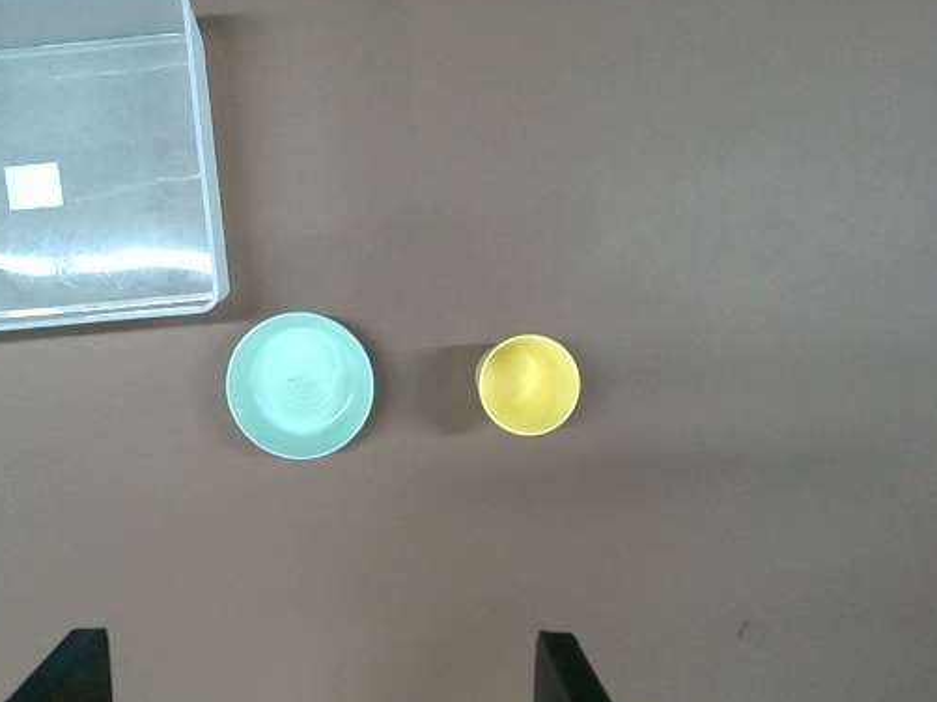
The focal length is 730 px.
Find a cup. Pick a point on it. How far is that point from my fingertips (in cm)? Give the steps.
Where the fingertips would meet: at (322, 675), depth: about 16.4 cm
Cup: at (531, 383), depth: about 60.0 cm
Ahead = object depth - fingertip depth = 60.0 - 16.4 = 43.6 cm
Right of the fingertips: about 14.5 cm
Down from the fingertips: about -7.7 cm
Total distance = sqrt(ahead^2 + right^2 + down^2) = sqrt(43.6^2 + 14.5^2 + (-7.7)^2) = 46.6 cm
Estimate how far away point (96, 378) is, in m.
0.624
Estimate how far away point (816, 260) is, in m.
0.617
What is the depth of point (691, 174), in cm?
60.6
